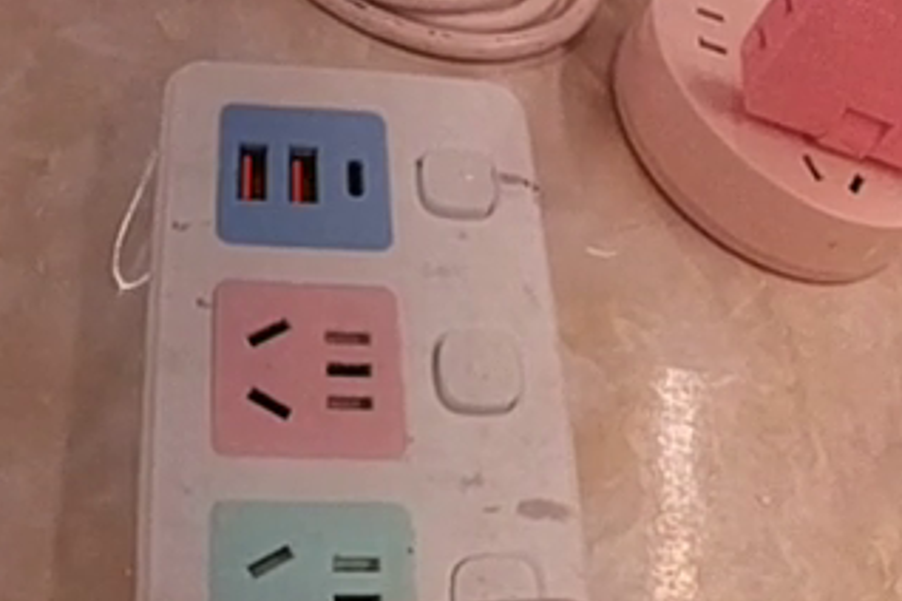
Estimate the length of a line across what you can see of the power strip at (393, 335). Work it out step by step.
Actual size ≈ 7.5 cm
Opposite edges: (150, 342), (555, 331)
Size in the image = √((555 − 150)² + (342 − 331)²) = 405 px
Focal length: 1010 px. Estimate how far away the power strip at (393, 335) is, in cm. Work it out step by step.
Depth = focal length × actual size ÷ size in the image = 1010 × 7.5 ÷ 405 = 18.7 cm
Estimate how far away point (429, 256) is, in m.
0.190
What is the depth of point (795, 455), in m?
0.222
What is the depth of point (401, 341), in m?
0.182
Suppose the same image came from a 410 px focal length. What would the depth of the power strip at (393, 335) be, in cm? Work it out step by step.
Depth = focal length × actual size ÷ size in the image = 410 × 7.5 ÷ 405 = 7.6 cm
